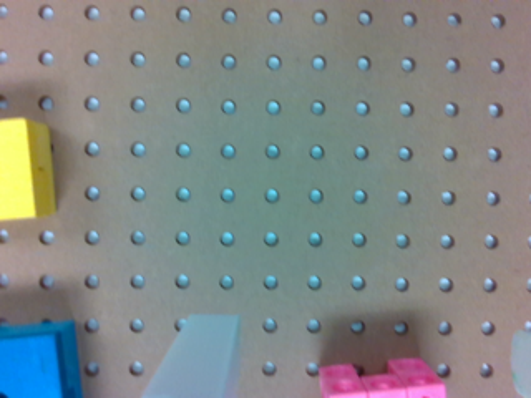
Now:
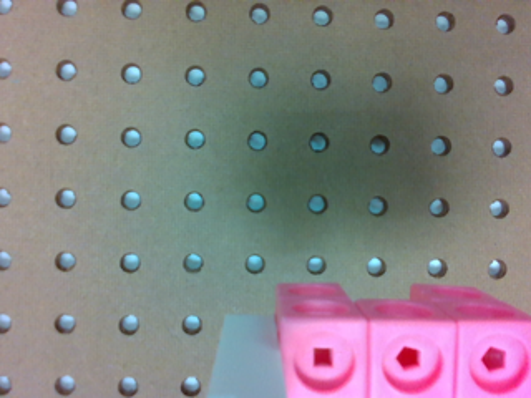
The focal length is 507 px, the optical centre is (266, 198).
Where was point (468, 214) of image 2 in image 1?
[467, 334]
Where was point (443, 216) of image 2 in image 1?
[449, 335]
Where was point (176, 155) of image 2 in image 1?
[258, 294]
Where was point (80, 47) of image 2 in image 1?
[192, 222]
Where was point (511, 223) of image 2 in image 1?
[498, 339]
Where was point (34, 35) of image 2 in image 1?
[160, 215]
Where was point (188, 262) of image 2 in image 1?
[266, 369]
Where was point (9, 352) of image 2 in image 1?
out of view
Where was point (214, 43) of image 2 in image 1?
[284, 217]
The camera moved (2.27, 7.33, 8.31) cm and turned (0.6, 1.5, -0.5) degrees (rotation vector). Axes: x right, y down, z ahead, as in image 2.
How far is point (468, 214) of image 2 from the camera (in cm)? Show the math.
Same point in image 1: (467, 334)
Lens distortion: small
Without the rotation = (467, 334) rotated by (-0.6, -1.5, 0.5) degrees = (451, 340)
Disparity in y = 340 − 214 = 126 px
Pixels from centre = 340 − 198 = 142 px
Depth = (focal length × move down − pixels from centre × move ahead) ÷ disparity = (507 × 7.33 − 142 × 8.31) ÷ 126 = (3716.31 − 1180.02) ÷ 126 = 2536.29 ÷ 126 = 20.1 cm
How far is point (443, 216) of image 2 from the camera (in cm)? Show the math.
Same point in image 1: (449, 335)
Lens distortion: small
Without the rotation = (449, 335) rotated by (-0.6, -1.5, 0.5) degrees = (433, 341)
Disparity in y = 341 − 216 = 125 px
Pixels from centre = 341 − 198 = 143 px
Depth = (focal length × move down − pixels from centre × move ahead) ÷ disparity = (507 × 7.33 − 143 × 8.31) ÷ 125 = (3716.31 − 1188.33) ÷ 125 = 2527.98 ÷ 125 = 20.2 cm
